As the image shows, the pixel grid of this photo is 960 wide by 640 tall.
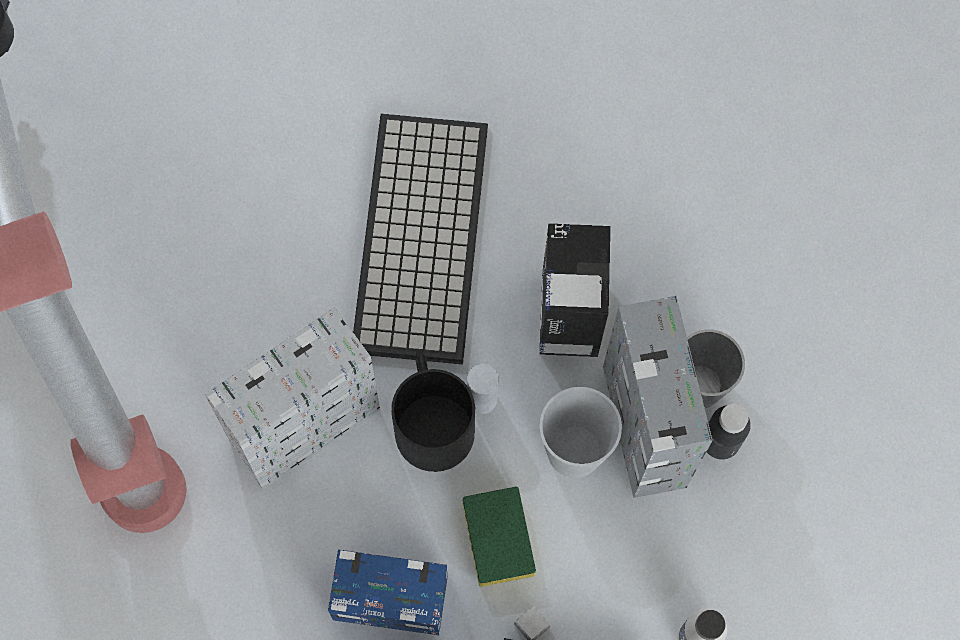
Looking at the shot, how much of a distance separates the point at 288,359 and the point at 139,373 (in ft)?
0.96

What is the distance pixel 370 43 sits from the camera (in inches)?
85.38

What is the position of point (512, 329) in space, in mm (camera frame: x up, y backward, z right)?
(-11, -2056, 38)

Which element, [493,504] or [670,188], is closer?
[493,504]

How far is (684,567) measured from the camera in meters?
1.97

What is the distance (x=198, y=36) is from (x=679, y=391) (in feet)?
2.57

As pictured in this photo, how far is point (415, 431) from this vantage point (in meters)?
2.01

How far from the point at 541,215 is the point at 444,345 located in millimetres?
203

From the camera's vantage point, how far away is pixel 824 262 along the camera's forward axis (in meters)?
2.08

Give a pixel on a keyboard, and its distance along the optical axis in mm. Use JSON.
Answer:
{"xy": [420, 238], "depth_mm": 2076}

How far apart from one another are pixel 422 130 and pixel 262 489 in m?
0.47

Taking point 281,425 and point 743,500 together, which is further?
point 743,500

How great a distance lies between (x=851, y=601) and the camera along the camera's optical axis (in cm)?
196.2

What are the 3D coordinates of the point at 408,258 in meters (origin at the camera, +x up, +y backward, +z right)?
(0.072, -2.065, -0.084)

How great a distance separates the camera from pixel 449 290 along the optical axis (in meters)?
2.06

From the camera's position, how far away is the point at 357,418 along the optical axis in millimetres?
1993

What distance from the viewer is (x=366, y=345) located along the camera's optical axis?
2.03 metres

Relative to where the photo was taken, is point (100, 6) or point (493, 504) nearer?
point (493, 504)

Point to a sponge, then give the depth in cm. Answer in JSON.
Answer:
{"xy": [498, 536], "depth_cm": 195.2}
